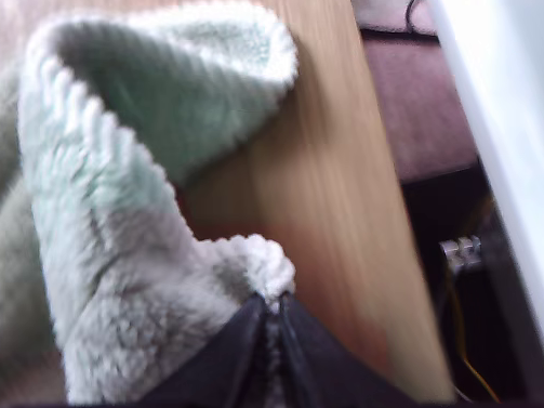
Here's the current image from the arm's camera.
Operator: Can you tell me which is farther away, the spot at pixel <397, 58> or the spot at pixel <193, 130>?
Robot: the spot at pixel <397, 58>
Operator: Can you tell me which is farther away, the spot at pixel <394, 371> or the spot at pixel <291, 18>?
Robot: the spot at pixel <291, 18>
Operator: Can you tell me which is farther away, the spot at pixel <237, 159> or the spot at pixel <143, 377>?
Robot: the spot at pixel <237, 159>
